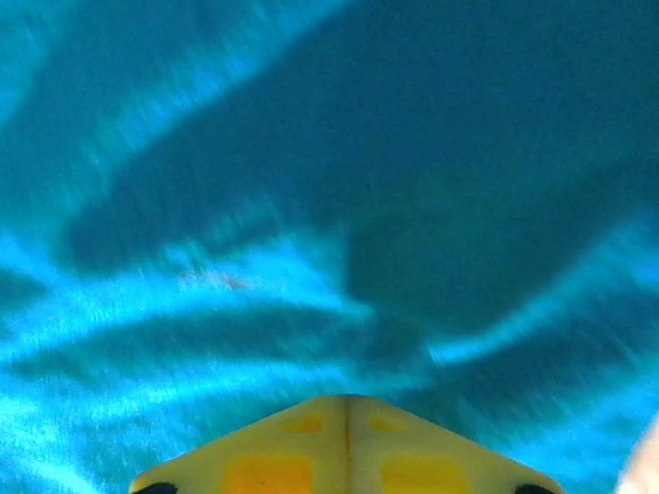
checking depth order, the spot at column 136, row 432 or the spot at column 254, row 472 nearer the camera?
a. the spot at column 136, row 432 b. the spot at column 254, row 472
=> b. the spot at column 254, row 472
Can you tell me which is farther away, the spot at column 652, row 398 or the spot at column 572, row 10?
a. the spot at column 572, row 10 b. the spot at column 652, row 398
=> b. the spot at column 652, row 398
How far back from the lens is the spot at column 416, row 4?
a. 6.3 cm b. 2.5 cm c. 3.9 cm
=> a. 6.3 cm
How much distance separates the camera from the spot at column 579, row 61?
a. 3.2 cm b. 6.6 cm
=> b. 6.6 cm
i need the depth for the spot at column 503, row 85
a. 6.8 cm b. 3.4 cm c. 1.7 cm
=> a. 6.8 cm
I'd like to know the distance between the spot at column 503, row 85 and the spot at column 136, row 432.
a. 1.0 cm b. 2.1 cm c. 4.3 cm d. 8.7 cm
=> d. 8.7 cm
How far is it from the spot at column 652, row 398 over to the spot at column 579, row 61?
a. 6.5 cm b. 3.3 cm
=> a. 6.5 cm
